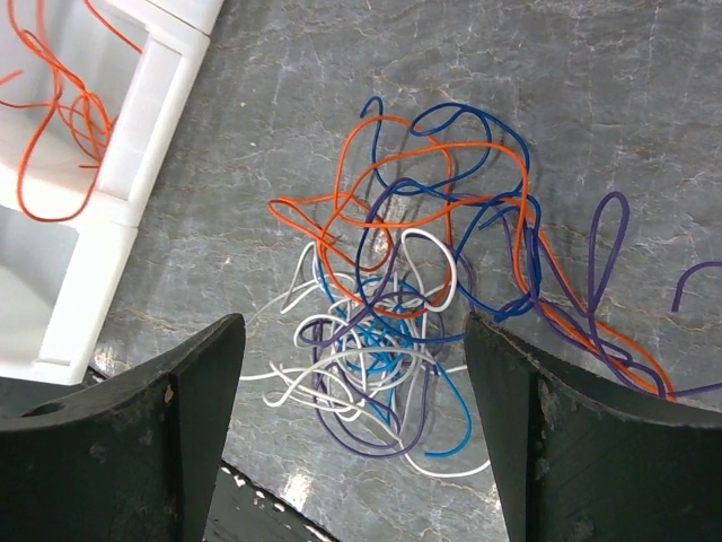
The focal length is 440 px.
Q1. is the spot at [441, 484] further away than 350 millimetres from cam
(Y/N)
A1. N.

Q2. What's the length of the vector from the spot at [272, 64] to the spot at [646, 370] (millimetres)?
A2. Roughly 252 millimetres in a straight line.

Q3. The spot at [404, 127]: more than 100 millimetres from the lens or not? (Y/N)
A3. Y.

Q4. Camera distance of the spot at [650, 312] (millimetres)?
A4. The spot at [650, 312] sits about 191 millimetres away.

